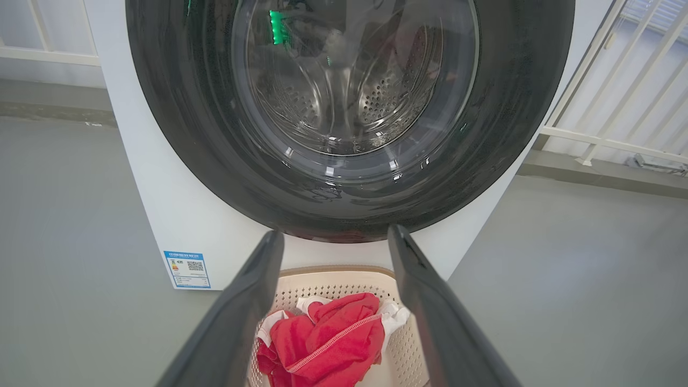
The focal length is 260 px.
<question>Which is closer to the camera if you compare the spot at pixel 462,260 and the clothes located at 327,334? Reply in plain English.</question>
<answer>The clothes located at 327,334, by the look of it.</answer>
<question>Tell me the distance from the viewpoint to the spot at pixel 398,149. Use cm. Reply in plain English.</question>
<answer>About 39 cm from the camera.</answer>
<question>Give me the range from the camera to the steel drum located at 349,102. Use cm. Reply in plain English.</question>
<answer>Somewhere near 36 cm.</answer>
